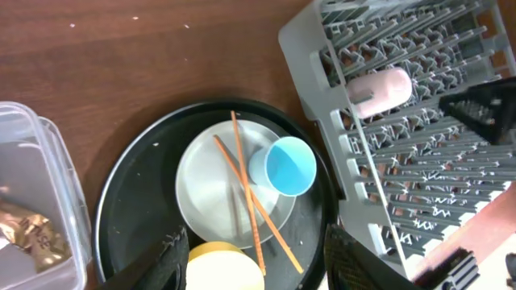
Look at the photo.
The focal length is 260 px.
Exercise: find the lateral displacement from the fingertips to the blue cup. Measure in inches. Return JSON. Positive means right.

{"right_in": 1.3}

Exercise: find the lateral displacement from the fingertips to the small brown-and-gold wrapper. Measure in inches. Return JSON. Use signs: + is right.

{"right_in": -9.8}

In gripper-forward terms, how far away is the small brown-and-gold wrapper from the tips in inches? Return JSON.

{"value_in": 5.5}

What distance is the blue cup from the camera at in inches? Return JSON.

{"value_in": 14.7}

